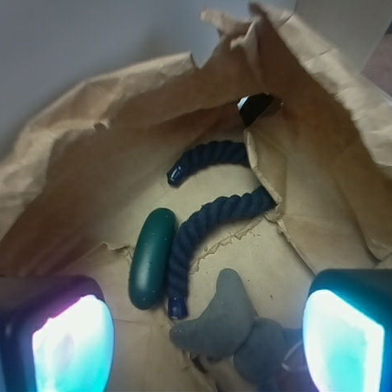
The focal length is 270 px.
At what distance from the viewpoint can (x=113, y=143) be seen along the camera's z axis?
0.19m

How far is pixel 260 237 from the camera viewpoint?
0.678 feet

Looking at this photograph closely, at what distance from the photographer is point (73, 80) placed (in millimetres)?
144

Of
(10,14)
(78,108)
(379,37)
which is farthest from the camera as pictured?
(379,37)

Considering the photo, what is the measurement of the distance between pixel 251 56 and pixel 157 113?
0.229 feet

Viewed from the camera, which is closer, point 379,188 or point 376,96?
point 376,96

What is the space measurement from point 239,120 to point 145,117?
89mm

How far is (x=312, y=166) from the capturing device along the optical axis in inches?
8.45

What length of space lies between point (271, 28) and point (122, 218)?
161 millimetres

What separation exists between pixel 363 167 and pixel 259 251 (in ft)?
0.30

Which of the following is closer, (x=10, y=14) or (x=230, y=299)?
(x=10, y=14)

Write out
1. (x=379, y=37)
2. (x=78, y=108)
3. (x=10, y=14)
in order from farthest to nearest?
1. (x=379, y=37)
2. (x=78, y=108)
3. (x=10, y=14)

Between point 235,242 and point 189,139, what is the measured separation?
9.1cm

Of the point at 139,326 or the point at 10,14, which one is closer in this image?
the point at 10,14

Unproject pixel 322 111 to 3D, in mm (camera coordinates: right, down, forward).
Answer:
(80, -54, 169)

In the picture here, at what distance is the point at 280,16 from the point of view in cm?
11.2

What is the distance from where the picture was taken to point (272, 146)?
218 millimetres

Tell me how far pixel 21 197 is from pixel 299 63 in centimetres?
14.5

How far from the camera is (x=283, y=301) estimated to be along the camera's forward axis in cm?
19.0

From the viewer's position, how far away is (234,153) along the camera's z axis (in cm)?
21.6

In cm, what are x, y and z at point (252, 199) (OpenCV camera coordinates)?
(4.1, 0.3, 19.4)

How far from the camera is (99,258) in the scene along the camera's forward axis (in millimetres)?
200

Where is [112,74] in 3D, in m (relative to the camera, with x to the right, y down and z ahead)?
(-0.043, -0.063, 0.138)
